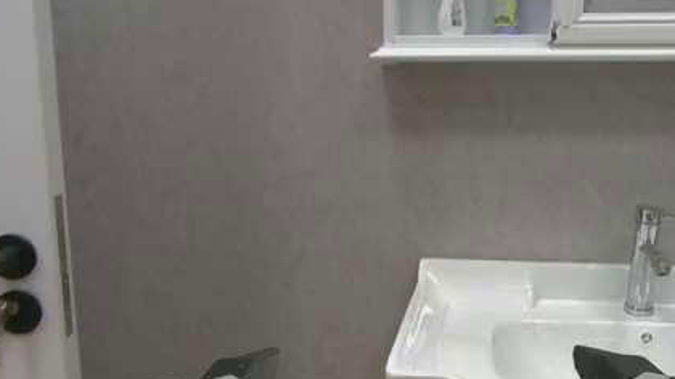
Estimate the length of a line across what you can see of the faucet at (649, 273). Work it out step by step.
True size ≈ 19.2 cm
Edge pixels: (644, 315), (657, 208)
Size in pixels = sqrt((657 - 644)^2 + (315 - 208)^2) = 108 px
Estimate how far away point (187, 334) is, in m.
1.315
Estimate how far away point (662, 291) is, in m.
1.141
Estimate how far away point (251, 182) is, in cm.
124.1
